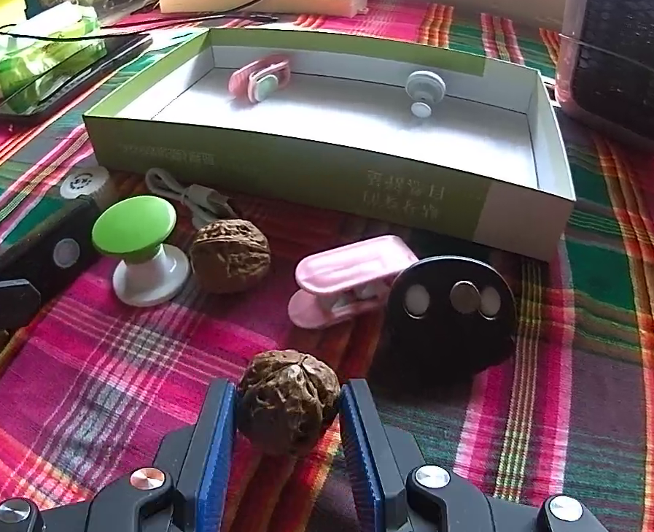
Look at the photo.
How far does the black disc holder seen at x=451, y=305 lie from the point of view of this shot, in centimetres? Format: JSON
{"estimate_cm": 14.8}
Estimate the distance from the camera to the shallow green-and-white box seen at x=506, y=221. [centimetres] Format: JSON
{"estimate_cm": 17.9}
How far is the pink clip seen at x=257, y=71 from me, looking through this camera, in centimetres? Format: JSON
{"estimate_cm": 28.5}
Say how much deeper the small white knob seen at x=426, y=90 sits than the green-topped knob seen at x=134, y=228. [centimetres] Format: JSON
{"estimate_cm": 11.0}
